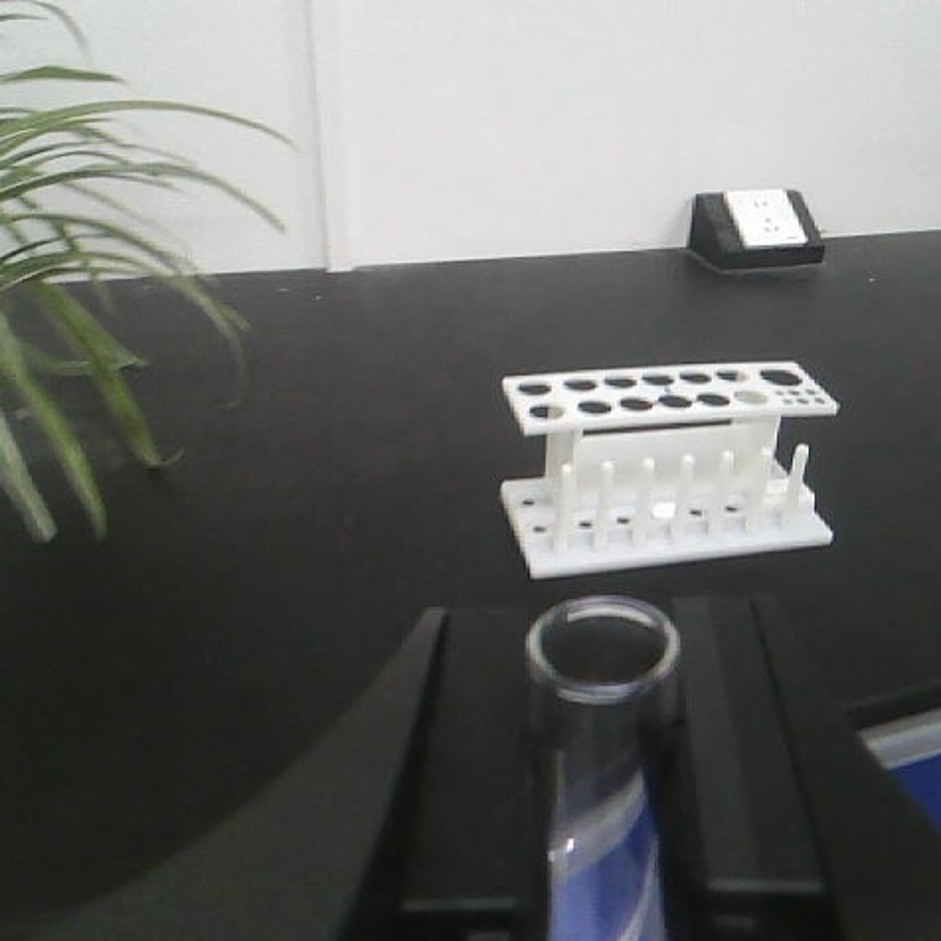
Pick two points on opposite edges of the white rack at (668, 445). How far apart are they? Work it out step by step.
True size ≈ 13.6 cm
Endpoints: (662, 366), (677, 560)
Apparent size = √((677 - 662)² + (560 - 366)²) = 195 px
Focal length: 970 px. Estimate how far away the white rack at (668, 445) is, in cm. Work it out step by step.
Distance from the camera = focal length · true size / apparent size = 970 · 13.6 / 195 = 67.7 cm
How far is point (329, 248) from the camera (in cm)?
105.5
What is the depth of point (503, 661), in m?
0.107
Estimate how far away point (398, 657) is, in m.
0.108
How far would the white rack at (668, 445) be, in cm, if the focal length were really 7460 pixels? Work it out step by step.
Distance from the camera = focal length · true size / apparent size = 7460 · 13.6 / 195 = 520.3 cm
